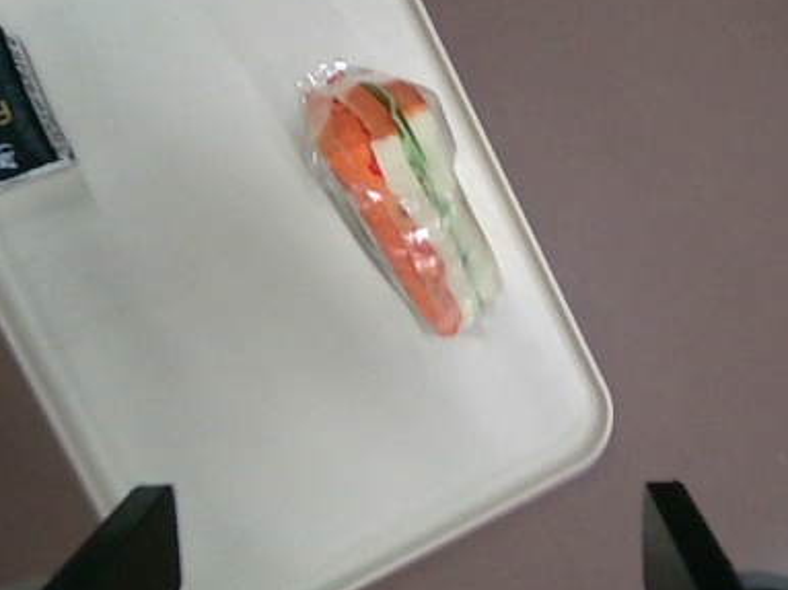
The Euclidean distance from the gripper fingertips to the tray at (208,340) is 29.5 cm.
